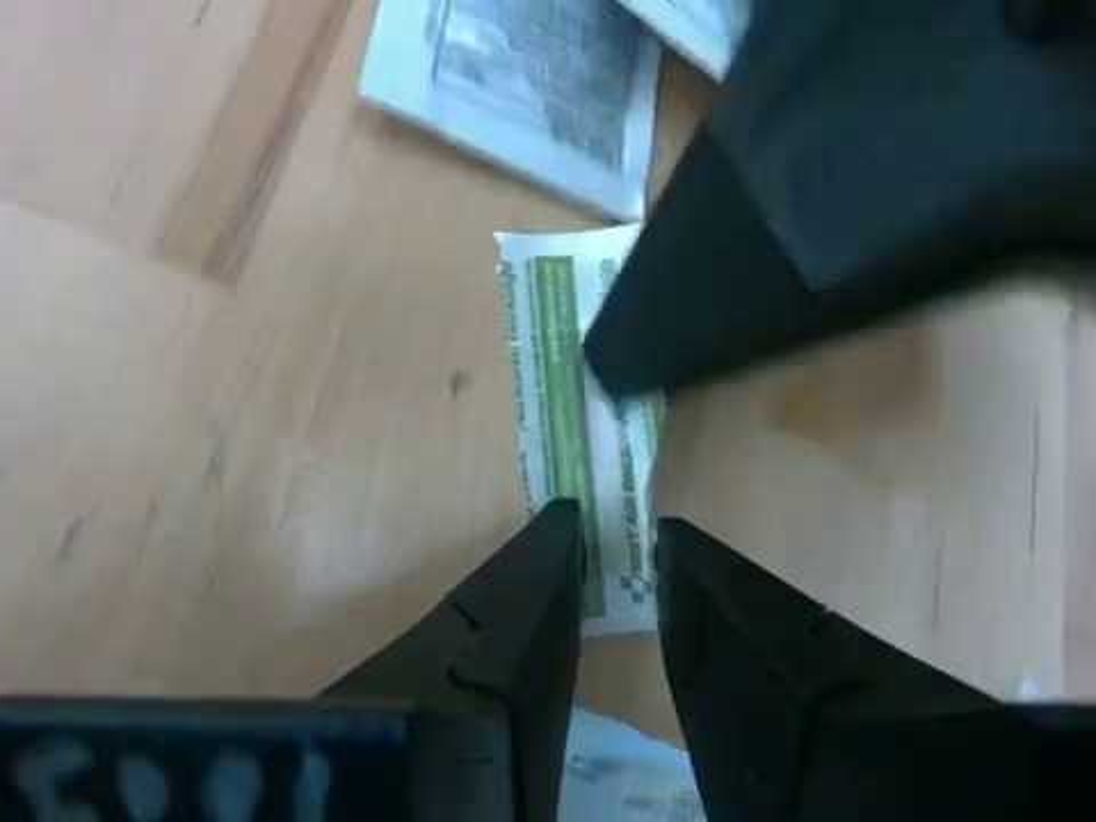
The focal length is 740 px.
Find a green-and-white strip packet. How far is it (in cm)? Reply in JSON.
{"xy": [587, 437], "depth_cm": 10.5}
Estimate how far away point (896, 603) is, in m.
0.128
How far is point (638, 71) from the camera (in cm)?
11.8
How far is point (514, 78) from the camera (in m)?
0.108
